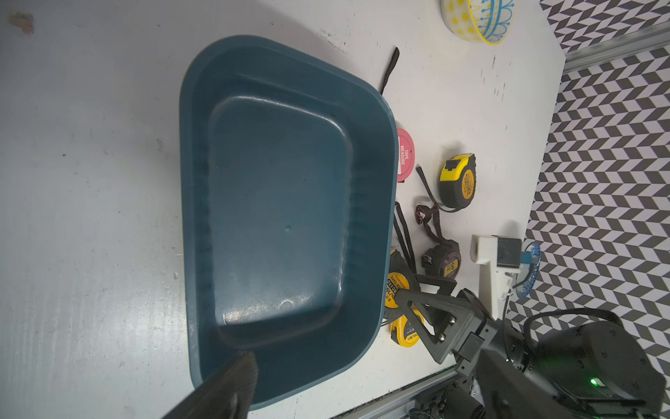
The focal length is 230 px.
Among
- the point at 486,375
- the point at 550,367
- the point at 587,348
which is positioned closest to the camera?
the point at 486,375

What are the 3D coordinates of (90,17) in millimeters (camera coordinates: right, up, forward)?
(-167, 122, 150)

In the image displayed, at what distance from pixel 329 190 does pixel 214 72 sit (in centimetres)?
14.3

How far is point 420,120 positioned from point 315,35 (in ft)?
0.577

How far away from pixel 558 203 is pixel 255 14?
31.31 inches

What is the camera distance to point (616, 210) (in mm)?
560

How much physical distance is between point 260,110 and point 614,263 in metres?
0.814

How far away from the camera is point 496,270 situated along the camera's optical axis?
0.865ft

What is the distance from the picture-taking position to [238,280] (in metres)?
0.223

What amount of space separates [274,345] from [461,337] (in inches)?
7.55

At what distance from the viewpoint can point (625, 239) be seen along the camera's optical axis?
0.545m

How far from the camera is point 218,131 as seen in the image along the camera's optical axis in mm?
196

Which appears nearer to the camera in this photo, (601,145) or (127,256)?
(127,256)

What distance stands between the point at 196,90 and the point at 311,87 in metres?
0.090

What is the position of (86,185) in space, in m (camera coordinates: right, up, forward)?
(-0.180, 0.023, 0.159)

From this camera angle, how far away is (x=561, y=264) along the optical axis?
0.634 metres

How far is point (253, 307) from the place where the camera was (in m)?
0.234

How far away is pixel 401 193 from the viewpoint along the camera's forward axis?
34.6 cm

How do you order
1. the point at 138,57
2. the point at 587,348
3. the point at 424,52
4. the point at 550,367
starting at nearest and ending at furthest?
the point at 138,57
the point at 587,348
the point at 550,367
the point at 424,52

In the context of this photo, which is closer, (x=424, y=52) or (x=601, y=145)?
(x=424, y=52)

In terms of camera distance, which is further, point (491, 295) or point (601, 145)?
point (601, 145)

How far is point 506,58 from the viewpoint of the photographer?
0.457 metres

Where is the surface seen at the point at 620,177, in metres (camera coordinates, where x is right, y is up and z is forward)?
(0.641, 0.101, 0.556)
